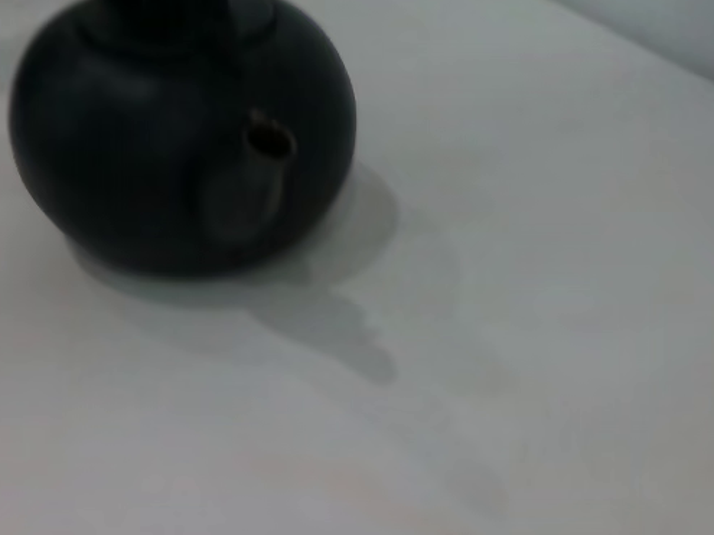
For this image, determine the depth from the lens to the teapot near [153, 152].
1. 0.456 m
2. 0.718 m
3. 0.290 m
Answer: 3. 0.290 m
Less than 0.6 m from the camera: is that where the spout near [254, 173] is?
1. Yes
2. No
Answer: 1. Yes
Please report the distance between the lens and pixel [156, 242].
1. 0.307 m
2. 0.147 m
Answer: 1. 0.307 m
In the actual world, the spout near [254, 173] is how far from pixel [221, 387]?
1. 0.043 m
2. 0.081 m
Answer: 2. 0.081 m
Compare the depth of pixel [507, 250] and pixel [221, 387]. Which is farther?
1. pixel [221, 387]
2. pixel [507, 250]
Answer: 2. pixel [507, 250]
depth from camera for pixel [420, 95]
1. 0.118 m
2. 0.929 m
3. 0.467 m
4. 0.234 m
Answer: 3. 0.467 m
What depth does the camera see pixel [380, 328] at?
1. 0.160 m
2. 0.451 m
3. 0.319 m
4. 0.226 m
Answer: 3. 0.319 m
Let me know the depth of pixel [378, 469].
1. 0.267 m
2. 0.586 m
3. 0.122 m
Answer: 1. 0.267 m
